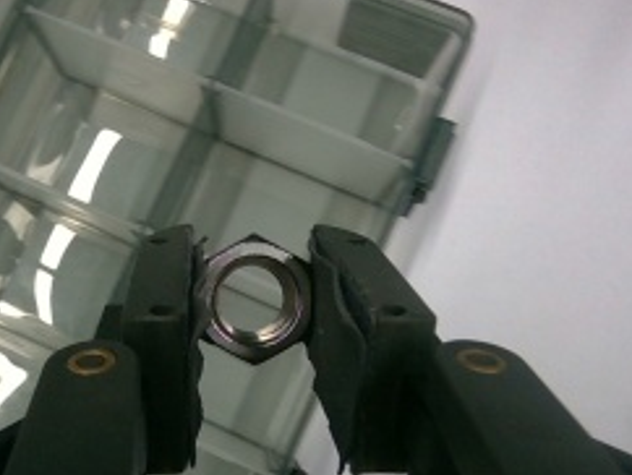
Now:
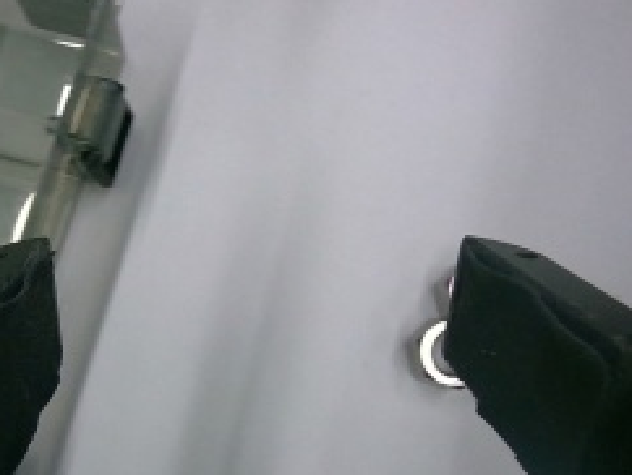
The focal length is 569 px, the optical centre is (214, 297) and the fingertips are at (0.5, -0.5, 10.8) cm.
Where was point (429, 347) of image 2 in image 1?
out of view
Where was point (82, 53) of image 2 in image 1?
[423, 93]
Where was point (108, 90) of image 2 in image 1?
[448, 132]
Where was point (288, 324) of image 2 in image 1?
[559, 372]
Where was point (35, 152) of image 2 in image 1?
[367, 186]
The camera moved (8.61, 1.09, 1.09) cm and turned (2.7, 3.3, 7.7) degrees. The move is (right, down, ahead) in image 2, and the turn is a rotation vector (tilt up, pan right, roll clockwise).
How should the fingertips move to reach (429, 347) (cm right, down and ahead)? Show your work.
Match in image 1: out of view, so can't triangulate
Depth ≈ 18.4 cm
Right of the camera = (x − centre x) × depth ÷ focal length = (429 − 214) × 18.4 ÷ 569 = 7.0 cm
Down from the camera = (y − centre y) × depth ÷ focal length = (347 − 297) × 18.4 ÷ 569 = 1.6 cm
Offset = (right, down, depth) − fingertips = (7.0, 1.6, 18.4) − (0.5, -0.5, 10.8) = (6.5, 2.1, 7.6) cm
Between the fingers? no
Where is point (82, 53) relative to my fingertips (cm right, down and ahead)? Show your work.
Match in image 1: (423, 93)
Lens distortion: small
Without the rotation = (423, 93) rotated by (-2.7, -3.3, -7.7) degrees = (357, 103)
Shift in x = 357 − 82 = 275 px
Pixels from centre = 357 − 214 = 143 px
Depth = (focal length × move right − pixels from centre × move ahead) ÷ shift = (569 × 8.61 − 143 × 1.09) ÷ 275 = (4899.09 − 155.87) ÷ 275 = 4743.22 ÷ 275 = 17.2 cm
Right of the camera = (x − centre x) × depth ÷ focal length = (82 − 214) × 17.2 ÷ 569 = -4.0 cm
Down from the camera = (y − centre y) × depth ÷ focal length = (53 − 297) × 17.2 ÷ 569 = -7.4 cm
Offset = (right, down, depth) − fingertips = (-4.0, -7.4, 17.2) − (0.5, -0.5, 10.8) = (-4.5, -6.9, 6.4) cm
Between the fingers? no
